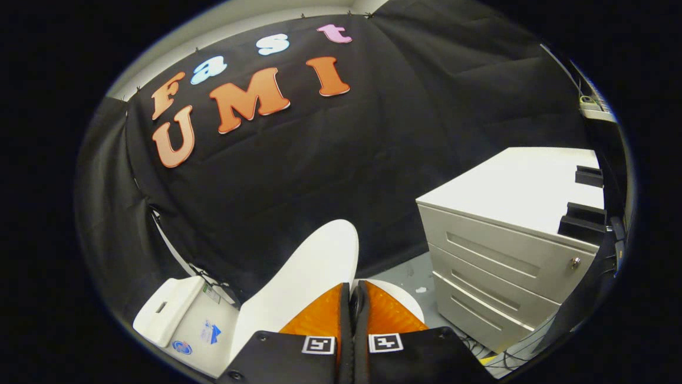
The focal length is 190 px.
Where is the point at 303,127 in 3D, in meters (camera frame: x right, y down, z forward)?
(-0.200, -0.395, 0.943)

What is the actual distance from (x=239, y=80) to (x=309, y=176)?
82.7 cm

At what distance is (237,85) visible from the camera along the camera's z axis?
31.42 inches

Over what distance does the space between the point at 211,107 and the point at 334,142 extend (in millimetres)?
805

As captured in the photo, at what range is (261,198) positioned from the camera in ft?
3.251

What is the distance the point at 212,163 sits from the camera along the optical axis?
88.9 centimetres

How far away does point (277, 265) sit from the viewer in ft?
3.645

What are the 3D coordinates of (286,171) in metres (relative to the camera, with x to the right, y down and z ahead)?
(-0.290, -0.124, 0.983)

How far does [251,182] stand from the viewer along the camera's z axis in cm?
96.1

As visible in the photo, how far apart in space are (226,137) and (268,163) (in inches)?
12.62

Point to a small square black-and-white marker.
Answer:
(319,345)

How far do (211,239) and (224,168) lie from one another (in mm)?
543

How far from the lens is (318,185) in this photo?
3.371 feet

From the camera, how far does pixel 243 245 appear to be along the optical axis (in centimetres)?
104.1

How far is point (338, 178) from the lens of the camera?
1.035 m
